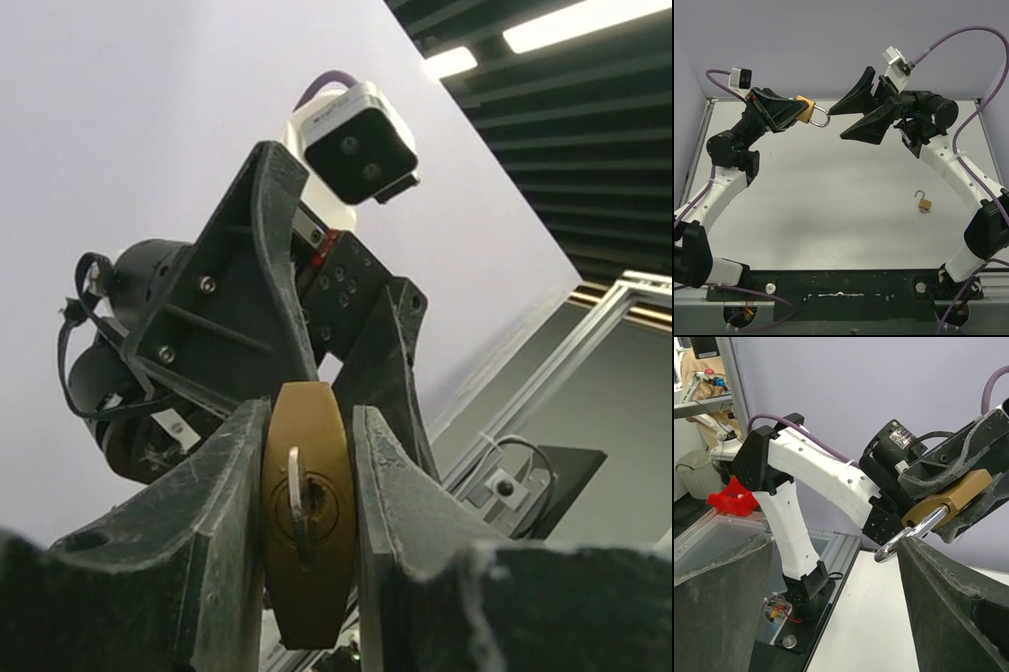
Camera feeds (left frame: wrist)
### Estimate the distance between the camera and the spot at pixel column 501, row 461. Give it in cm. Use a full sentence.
The spot at pixel column 501, row 461 has a depth from the camera of 94.4 cm.

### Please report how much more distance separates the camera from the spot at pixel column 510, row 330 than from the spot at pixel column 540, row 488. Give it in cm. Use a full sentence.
Behind the spot at pixel column 540, row 488, at a greater camera distance, sits the spot at pixel column 510, row 330, by 18.5 cm.

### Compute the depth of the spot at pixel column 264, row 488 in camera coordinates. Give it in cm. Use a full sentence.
From the lens, the spot at pixel column 264, row 488 is about 9.3 cm away.

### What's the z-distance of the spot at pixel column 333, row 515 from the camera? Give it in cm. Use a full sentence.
From the lens, the spot at pixel column 333, row 515 is about 8.4 cm away.

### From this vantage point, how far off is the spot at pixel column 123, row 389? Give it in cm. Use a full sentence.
The z-distance from the camera to the spot at pixel column 123, row 389 is 34.5 cm.

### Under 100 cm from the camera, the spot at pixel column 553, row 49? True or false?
false

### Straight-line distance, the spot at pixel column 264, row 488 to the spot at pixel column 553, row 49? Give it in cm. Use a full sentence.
The 3D distance between the spot at pixel column 264, row 488 and the spot at pixel column 553, row 49 comes to 291.0 cm.

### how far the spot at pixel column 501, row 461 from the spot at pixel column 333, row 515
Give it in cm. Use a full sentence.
The spot at pixel column 501, row 461 and the spot at pixel column 333, row 515 are 90.6 cm apart.

